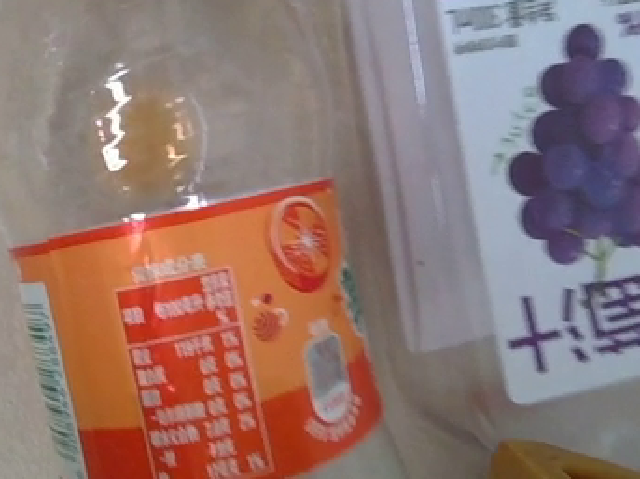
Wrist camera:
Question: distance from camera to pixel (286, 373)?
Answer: ~0.108 meters

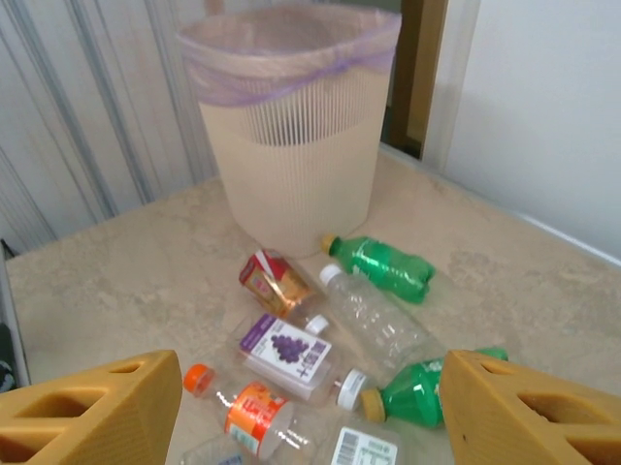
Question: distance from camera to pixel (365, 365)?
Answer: ~0.448 meters

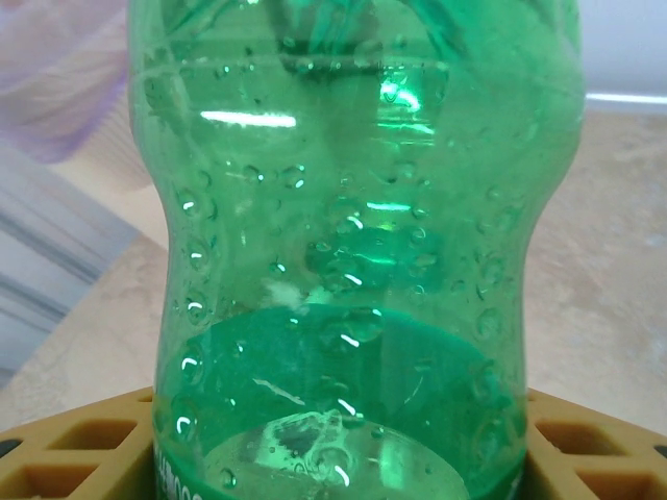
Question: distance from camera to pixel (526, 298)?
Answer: ~0.366 meters

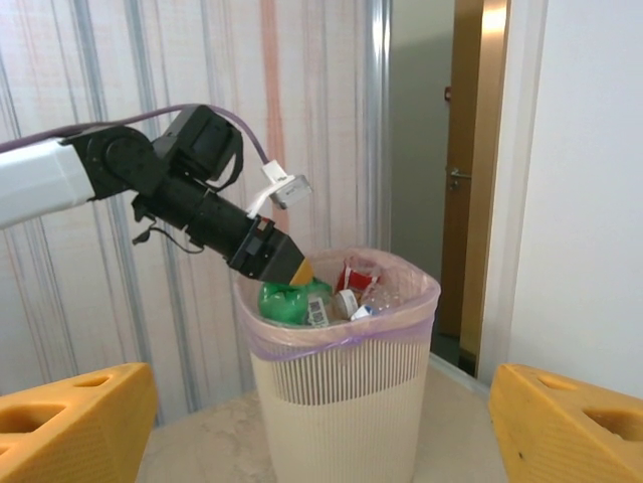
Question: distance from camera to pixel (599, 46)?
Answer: ~0.566 meters

